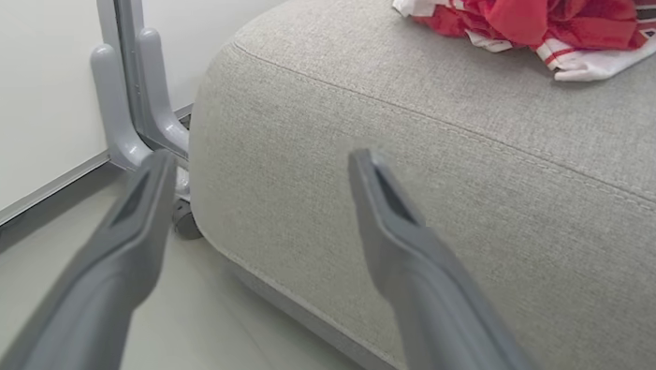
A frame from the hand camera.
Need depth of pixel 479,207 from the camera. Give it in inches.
11.9
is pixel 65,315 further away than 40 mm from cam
yes
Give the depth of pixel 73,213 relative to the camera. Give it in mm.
659
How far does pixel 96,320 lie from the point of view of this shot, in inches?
2.6
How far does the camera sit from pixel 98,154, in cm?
64.5
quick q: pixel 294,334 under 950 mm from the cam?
yes
